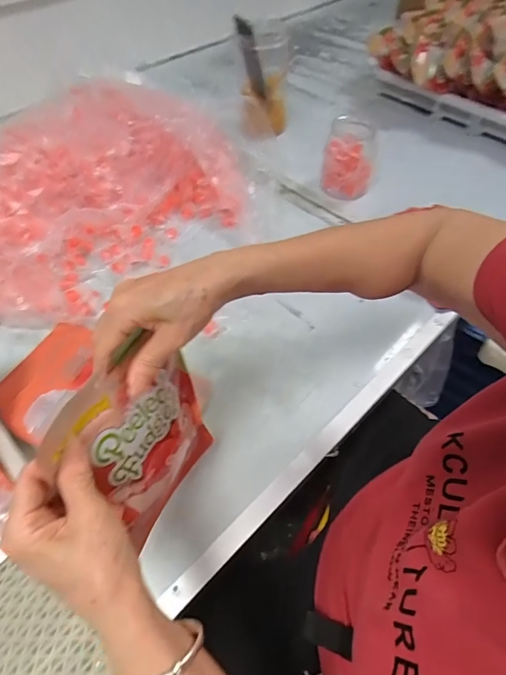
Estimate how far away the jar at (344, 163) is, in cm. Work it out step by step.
Edges: (351, 115), (339, 199)
Real size: about 16.7 cm
Size in the image = sqrt((351 - 339)^2 + (199 - 115)^2) = 85 px
Focal length: about 400 px
Distance from the camera = focal length * real size / size in the image = 400 * 16.7 / 85 = 78.6 cm
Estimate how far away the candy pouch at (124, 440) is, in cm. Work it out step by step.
Edges: (146, 334), (41, 472)
Real size: about 15.9 cm
Size in the image = sqrt((146 - 41)^2 + (472 - 334)^2) = 173 px
Distance from the camera = focal length * real size / size in the image = 400 * 15.9 / 173 = 36.8 cm
